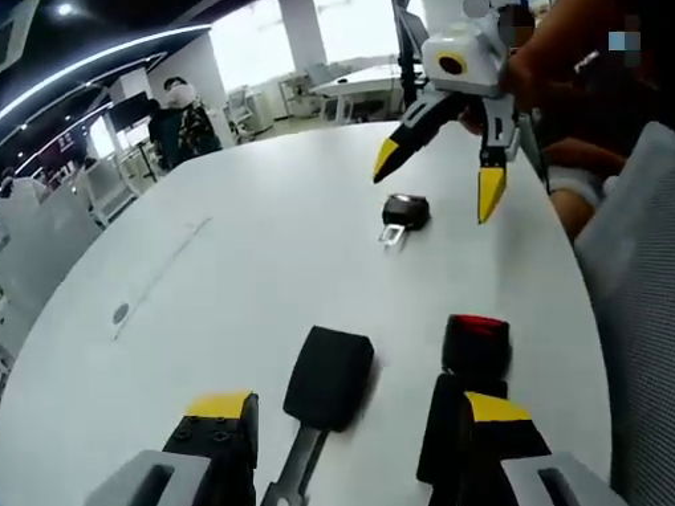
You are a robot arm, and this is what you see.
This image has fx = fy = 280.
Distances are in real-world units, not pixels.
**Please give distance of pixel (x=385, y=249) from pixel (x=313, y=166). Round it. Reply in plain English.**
Best guess: 0.31 m.

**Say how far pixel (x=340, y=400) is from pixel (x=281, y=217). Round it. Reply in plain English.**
0.30 m

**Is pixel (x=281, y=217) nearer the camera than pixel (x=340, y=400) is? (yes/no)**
No

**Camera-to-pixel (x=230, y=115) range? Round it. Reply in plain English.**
Maybe 3.80 m.

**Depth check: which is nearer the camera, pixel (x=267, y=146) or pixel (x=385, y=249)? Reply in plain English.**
Pixel (x=385, y=249), I think.

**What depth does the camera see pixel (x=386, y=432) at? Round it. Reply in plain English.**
That's 0.17 m.

